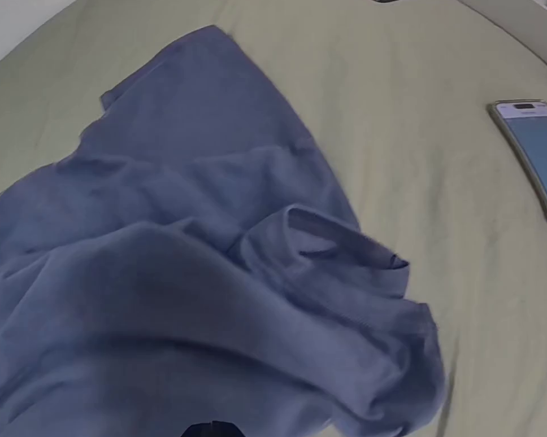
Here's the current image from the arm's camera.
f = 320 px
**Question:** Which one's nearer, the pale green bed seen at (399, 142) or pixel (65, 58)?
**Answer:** The pale green bed seen at (399, 142)

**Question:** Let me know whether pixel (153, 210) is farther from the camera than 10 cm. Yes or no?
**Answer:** Yes

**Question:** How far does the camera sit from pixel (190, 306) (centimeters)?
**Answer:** Approximately 18.3 cm

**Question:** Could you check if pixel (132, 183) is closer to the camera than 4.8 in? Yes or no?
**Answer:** No

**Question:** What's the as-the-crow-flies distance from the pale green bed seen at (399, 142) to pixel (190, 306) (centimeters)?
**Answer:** Approximately 19.0 cm

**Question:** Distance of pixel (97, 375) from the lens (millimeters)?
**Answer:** Approximately 170 mm

